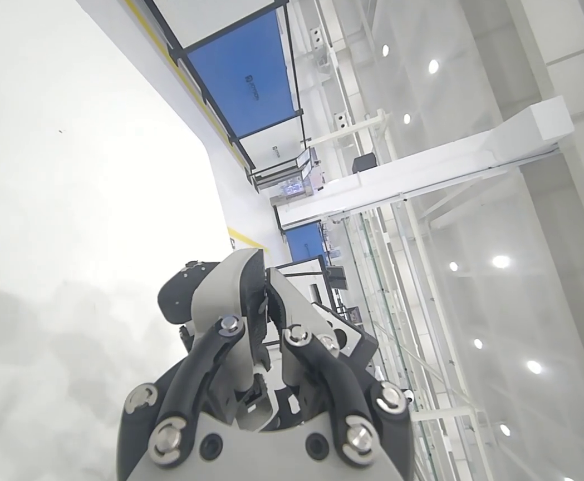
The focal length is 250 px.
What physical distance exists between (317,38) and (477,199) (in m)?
3.190

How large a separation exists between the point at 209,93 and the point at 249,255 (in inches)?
100.50

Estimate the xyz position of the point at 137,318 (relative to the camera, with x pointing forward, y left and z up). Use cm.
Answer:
(26.0, 18.1, -9.2)

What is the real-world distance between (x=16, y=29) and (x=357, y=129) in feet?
13.969

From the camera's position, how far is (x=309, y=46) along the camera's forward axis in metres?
3.993

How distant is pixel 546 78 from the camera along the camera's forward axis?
2.516 m

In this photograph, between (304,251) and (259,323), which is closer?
(259,323)

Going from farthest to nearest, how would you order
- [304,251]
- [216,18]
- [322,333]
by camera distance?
[304,251], [216,18], [322,333]

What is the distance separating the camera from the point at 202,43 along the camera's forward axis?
70.62 inches

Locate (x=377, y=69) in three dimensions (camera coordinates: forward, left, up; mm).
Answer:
(4264, -1275, 2647)

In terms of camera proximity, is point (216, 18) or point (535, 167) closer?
point (216, 18)

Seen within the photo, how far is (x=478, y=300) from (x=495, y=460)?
7.952 ft

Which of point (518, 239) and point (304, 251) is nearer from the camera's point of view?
point (518, 239)

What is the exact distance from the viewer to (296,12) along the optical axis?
151.08 inches

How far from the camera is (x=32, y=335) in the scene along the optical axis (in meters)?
0.153

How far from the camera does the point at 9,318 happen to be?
143 mm

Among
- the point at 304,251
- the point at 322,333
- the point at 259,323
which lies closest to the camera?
the point at 322,333

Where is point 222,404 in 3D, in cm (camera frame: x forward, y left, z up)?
(7.5, 2.3, -5.4)

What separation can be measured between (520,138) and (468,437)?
430.5 centimetres

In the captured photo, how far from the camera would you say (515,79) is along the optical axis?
279.5 cm

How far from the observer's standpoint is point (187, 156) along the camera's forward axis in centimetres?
50.8

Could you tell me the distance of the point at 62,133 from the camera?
218mm

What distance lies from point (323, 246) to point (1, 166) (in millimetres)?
4332
